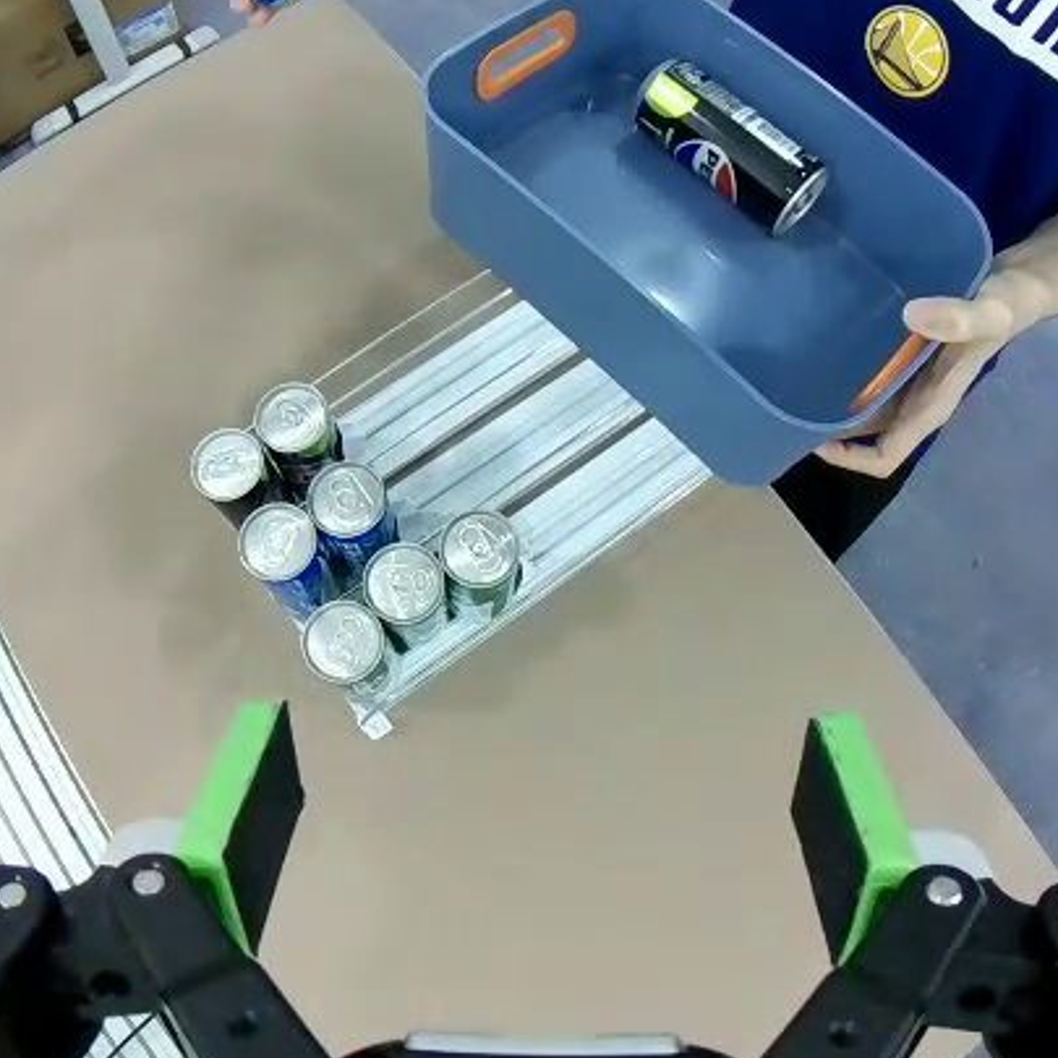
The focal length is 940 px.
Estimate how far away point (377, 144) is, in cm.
86.0
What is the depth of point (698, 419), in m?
0.48
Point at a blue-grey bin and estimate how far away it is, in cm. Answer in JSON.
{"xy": [761, 343], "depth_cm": 53.0}
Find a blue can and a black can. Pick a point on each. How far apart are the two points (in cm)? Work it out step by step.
Blue can: at (280, 552), depth ≈ 58.4 cm
Black can: at (704, 126), depth ≈ 51.5 cm
Gap across the image ≈ 36.1 cm
Depth gap = 58.4 - 51.5 = 6.9 cm
Distance = √(gap across the image² + depth gap²) = √(36.1² + 6.9²) = 36.8 cm
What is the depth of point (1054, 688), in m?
1.63
